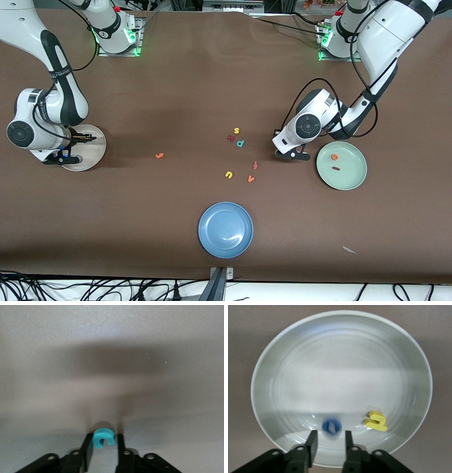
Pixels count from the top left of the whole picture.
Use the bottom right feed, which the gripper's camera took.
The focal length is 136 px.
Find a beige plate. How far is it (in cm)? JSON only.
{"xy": [340, 367], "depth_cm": 15.3}
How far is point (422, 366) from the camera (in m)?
0.137
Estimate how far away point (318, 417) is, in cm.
18.1
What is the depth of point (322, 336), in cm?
13.3
